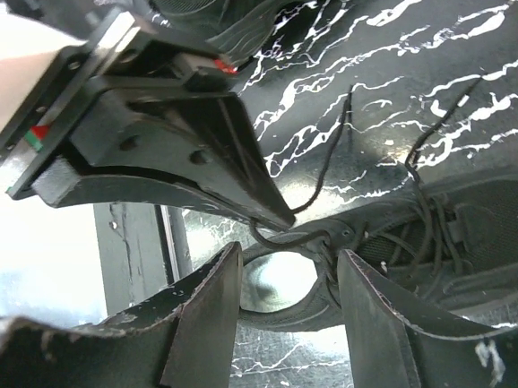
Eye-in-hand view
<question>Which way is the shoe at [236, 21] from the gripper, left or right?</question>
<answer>Left</answer>
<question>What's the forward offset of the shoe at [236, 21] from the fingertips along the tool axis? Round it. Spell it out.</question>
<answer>Eleven inches</answer>
